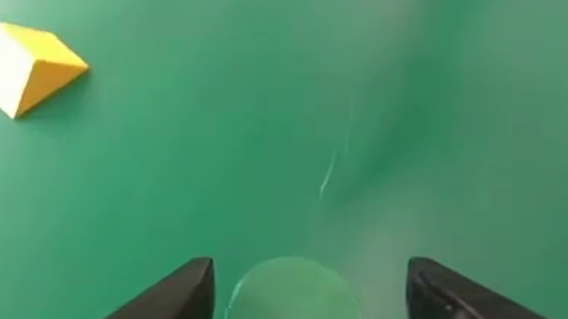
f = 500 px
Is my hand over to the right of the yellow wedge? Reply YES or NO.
YES
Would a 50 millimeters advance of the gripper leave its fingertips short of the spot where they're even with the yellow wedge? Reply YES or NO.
YES
